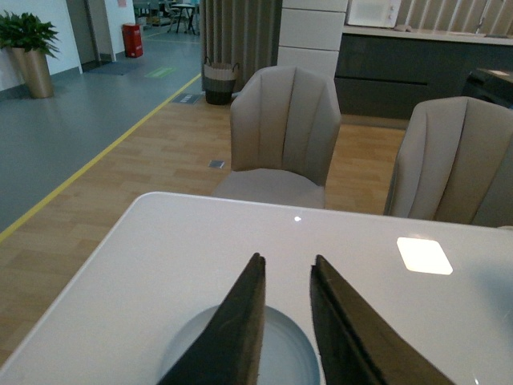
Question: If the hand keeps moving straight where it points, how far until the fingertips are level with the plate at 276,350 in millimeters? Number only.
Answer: 190

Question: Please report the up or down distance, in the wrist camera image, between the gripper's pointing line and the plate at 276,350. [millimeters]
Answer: down 323

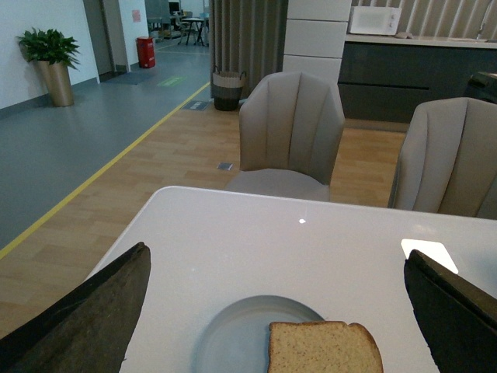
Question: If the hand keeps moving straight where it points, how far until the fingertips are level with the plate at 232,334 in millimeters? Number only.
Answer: 206

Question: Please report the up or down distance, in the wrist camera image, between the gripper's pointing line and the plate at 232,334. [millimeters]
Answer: down 335

